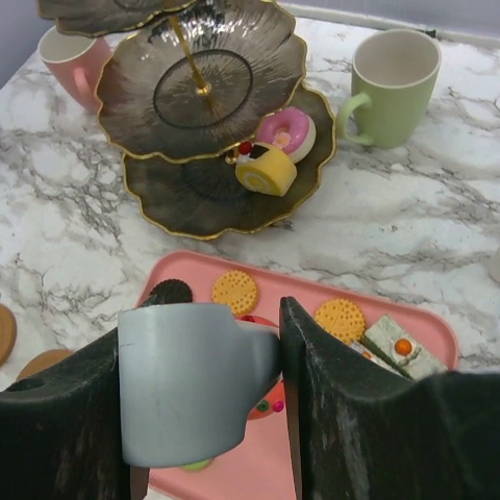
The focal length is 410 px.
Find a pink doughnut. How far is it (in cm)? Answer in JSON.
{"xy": [289, 129], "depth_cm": 44.4}
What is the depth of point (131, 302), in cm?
44.5
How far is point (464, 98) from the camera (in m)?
0.478
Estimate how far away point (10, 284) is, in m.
0.486
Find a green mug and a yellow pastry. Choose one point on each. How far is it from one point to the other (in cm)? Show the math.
Green mug: at (398, 61), depth ~ 42.2 cm
Yellow pastry: at (266, 171), depth ~ 41.3 cm
Offset in the image plane ~ 18.1 cm
Depth offset = 42.2 - 41.3 = 0.9 cm
Total distance = sqrt(offset in the image plane**2 + depth offset**2) = sqrt(18.1**2 + 0.9**2) = 18.1 cm
